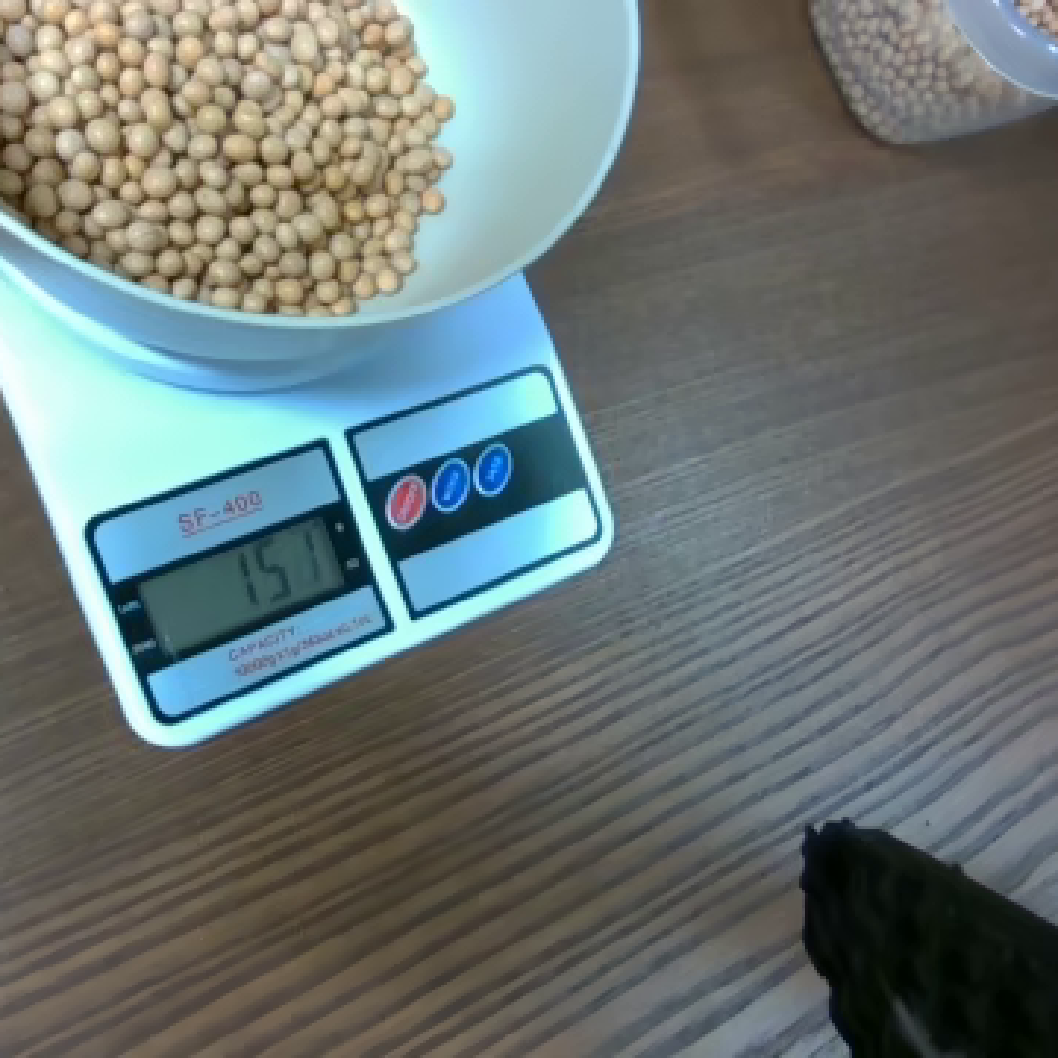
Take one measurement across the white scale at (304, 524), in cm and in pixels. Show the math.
Real size ≈ 15.0 cm
Opposite edges: (35, 476), (527, 290)
Size in the image = √((527 - 35)² + (476 - 290)²) = 526 px
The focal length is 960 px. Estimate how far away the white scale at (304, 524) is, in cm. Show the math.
Distance from the camera = focal length · real size / size in the image = 960 · 15.0 / 526 = 27.4 cm
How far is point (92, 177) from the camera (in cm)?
21.4
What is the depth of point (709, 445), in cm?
32.4
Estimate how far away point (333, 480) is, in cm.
25.9
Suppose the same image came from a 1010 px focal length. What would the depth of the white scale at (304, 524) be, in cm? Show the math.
Distance from the camera = focal length · real size / size in the image = 1010 · 15.0 / 526 = 28.8 cm
